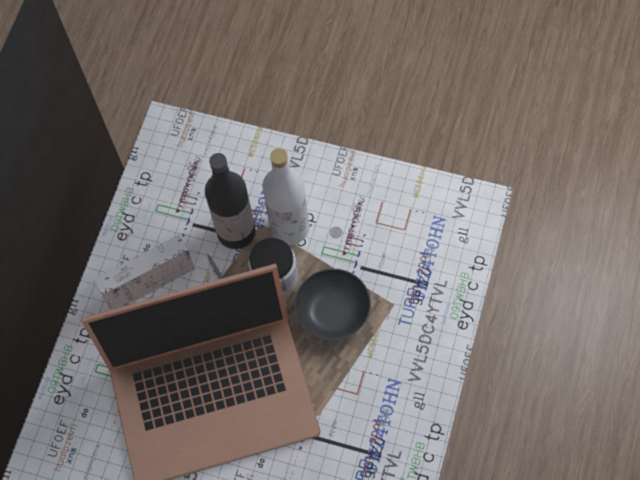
In this image, the depth of the bottle at (229, 205) is roughly 6.9 feet.
In this image, the depth of the box at (145, 273) is roughly 7.1 feet.
In this image, the depth of the bowl at (332, 304) is roughly 7.3 feet.
In this image, the depth of the jar at (278, 256) is roughly 7.1 feet.
In this image, the depth of point (224, 229) is roughly 7.2 feet.
In this image, the depth of point (354, 290) is roughly 7.3 feet.
The camera is separated from point (295, 310) by 7.2 feet.
From the viewpoint of this photo, point (146, 446) is 7.0 feet away.
